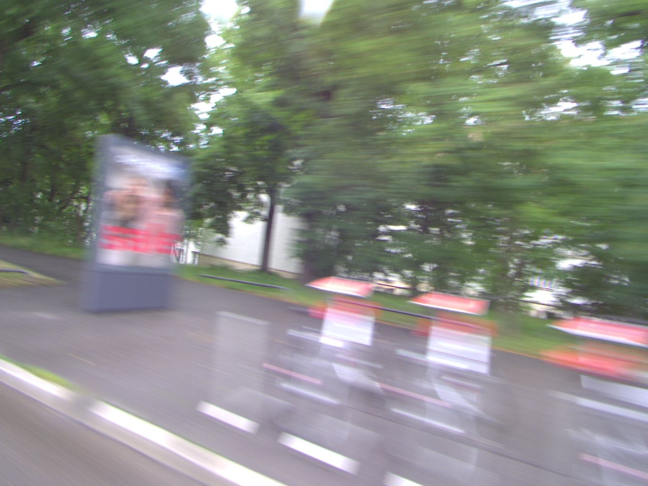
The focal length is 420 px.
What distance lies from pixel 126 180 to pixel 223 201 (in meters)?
12.5

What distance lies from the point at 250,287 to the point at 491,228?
11.3 meters

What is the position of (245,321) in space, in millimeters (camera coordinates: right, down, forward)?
(-1315, 1281, 7087)

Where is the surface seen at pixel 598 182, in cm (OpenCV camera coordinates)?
(425, -89, 650)

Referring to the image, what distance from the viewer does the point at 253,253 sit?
2898cm

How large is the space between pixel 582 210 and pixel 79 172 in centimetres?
1810

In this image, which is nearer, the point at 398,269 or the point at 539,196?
the point at 539,196

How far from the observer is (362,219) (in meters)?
9.69

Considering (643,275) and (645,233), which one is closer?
(645,233)

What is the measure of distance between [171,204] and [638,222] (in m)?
7.40

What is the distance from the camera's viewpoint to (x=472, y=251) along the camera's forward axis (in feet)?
28.3

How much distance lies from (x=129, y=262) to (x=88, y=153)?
1441 cm

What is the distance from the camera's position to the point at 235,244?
99.1 feet

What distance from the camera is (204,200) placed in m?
18.5

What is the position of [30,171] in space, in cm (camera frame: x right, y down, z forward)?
(-1462, -341, 2144)

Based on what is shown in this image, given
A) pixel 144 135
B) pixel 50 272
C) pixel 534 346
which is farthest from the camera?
pixel 144 135

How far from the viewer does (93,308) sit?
242 inches

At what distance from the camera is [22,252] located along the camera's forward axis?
52.4ft

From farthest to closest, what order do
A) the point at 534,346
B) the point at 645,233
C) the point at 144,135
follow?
1. the point at 144,135
2. the point at 534,346
3. the point at 645,233

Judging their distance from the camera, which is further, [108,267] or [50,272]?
[50,272]

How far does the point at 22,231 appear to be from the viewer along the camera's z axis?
21407 mm

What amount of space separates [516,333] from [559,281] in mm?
1956

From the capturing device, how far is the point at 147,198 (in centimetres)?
674
